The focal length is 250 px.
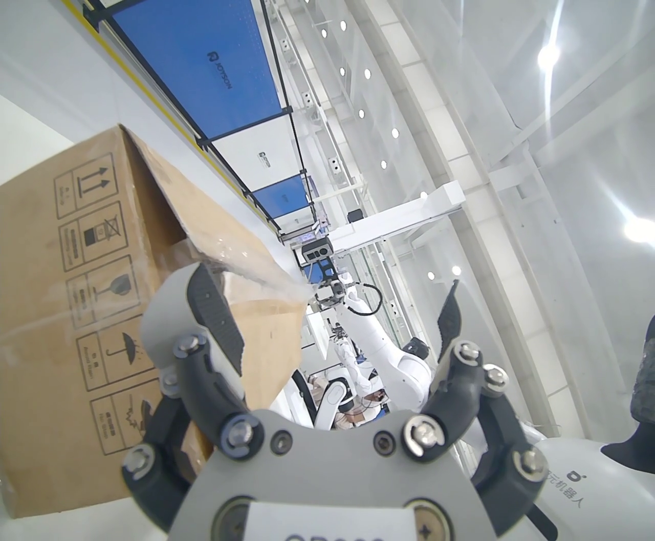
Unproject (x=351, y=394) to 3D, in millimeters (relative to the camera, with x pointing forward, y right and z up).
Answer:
(2027, 146, -1036)

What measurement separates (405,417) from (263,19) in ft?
8.99

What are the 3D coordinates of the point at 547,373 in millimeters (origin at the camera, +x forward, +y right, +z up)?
(3909, 3598, -1750)

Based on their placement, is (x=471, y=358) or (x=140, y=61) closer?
(x=471, y=358)

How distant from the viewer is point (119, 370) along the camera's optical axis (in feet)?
0.44

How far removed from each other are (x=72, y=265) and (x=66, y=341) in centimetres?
4.7

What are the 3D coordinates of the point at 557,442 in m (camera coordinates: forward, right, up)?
(0.398, 0.400, -0.310)

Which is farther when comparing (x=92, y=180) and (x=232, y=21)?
(x=232, y=21)

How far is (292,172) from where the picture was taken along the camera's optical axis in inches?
143.68

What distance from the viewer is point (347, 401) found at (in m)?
2.01

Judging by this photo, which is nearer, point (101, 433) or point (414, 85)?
point (101, 433)

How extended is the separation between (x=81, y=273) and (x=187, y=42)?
2.50 m

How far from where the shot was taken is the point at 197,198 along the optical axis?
8.93 inches

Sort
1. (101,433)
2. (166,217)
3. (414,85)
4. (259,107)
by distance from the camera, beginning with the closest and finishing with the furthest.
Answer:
(101,433) → (166,217) → (259,107) → (414,85)

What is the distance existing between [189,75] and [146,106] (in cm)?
45.7

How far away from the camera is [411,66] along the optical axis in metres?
4.39

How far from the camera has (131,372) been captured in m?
0.13

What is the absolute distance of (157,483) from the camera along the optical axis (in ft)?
0.20

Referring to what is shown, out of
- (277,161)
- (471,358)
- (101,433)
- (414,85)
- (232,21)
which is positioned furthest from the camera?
(414,85)

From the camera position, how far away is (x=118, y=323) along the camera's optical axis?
0.14 metres

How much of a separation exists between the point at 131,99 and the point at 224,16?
887 millimetres

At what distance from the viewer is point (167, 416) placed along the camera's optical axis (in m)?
0.08

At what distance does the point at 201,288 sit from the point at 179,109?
2977 millimetres
